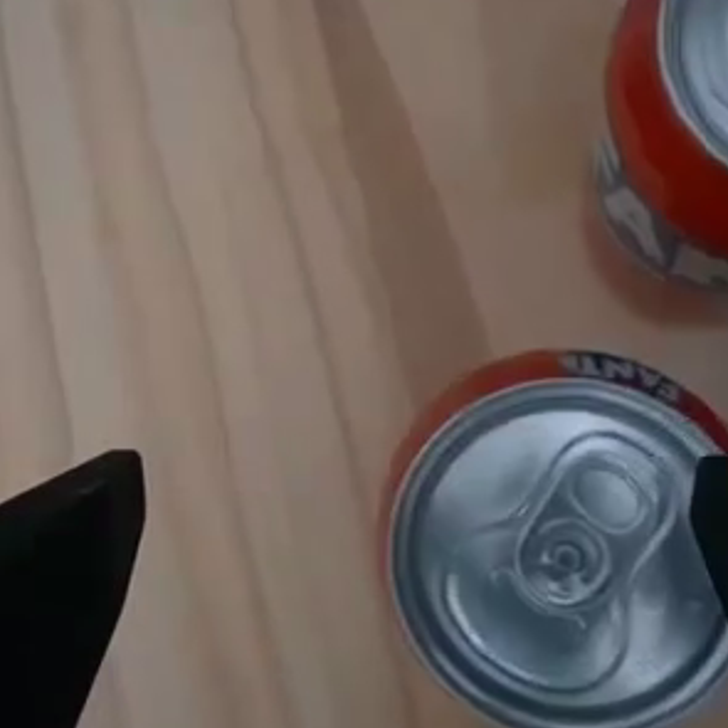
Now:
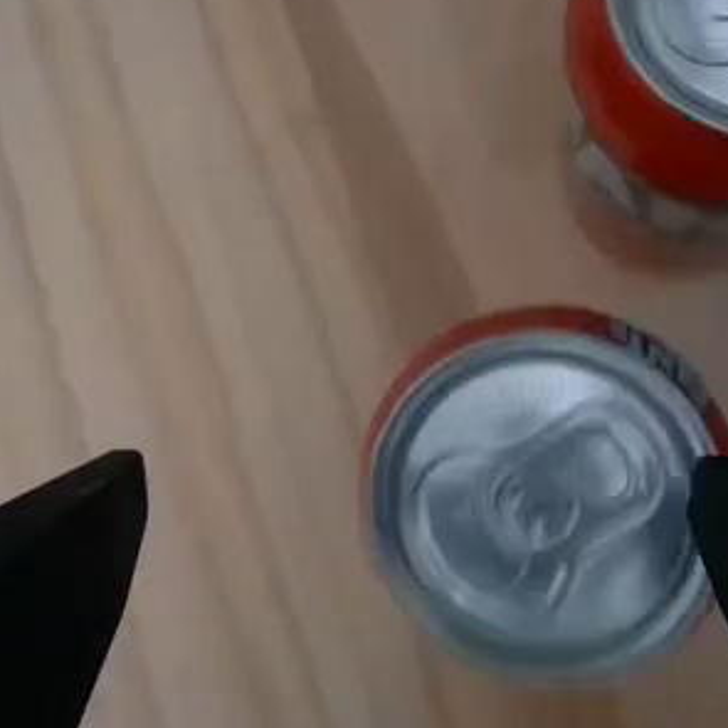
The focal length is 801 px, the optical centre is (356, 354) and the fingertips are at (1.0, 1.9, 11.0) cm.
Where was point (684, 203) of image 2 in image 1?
[714, 255]
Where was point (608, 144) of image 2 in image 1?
[642, 188]
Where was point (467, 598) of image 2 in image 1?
[502, 662]
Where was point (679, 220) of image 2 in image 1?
[703, 271]
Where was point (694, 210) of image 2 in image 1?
[722, 263]
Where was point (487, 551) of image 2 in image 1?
[518, 611]
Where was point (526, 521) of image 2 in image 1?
[554, 577]
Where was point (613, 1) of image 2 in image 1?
[664, 46]
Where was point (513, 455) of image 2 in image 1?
[537, 504]
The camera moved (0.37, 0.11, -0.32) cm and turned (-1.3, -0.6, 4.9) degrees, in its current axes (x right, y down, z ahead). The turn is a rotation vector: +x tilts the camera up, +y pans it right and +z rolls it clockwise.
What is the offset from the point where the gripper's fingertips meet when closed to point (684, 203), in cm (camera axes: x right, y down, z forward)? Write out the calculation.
Same point in image 1: (714, 255)
Lens distortion: small
With the camera's turn undone = (714, 255) rotated by (1.3, 0.6, -4.9) degrees = (715, 205)
Disparity in x = 715 - 684 = 31 px
Pixels from centre = 715 - 356 = 359 px
Depth = (focal length × move right - pixels from centre × move ahead) / disparity = (801 × 0.37 - 359 × (-0.32)) / 31 = (296.37 - (-114.88)) / 31 = 411.25 / 31 = 13.3 cm
Right of the camera = (x - centre x) × depth / focal length = (684 - 356) × 13.3 / 801 = 5.4 cm
Down from the camera = (y - centre y) × depth / focal length = (203 - 354) × 13.3 / 801 = -2.5 cm
From the fingertips = (right, down, depth) - fingertips = (5.4, -2.5, 13.3) - (1.0, 1.9, 11.0) = (4.4, -4.4, 2.3) cm
Is that point where the fingertips would close? no
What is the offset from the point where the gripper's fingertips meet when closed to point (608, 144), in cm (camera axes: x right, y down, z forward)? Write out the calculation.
Same point in image 1: (642, 188)
Lens distortion: small
With the camera's turn undone = (642, 188) rotated by (1.3, 0.6, -4.9) degrees = (637, 144)
Disparity in x = 637 - 608 = 29 px
Pixels from centre = 637 - 356 = 281 px
Depth = (focal length × move right - pixels from centre × move ahead) / disparity = (801 × 0.37 - 281 × (-0.32)) / 29 = (296.37 - (-89.92)) / 29 = 386.29 / 29 = 13.3 cm
Right of the camera = (x - centre x) × depth / focal length = (608 - 356) × 13.3 / 801 = 4.2 cm
Down from the camera = (y - centre y) × depth / focal length = (144 - 354) × 13.3 / 801 = -3.5 cm
From the fingertips = (right, down, depth) - fingertips = (4.2, -3.5, 13.3) - (1.0, 1.9, 11.0) = (3.2, -5.4, 2.3) cm
Is that point where the fingertips would close? no
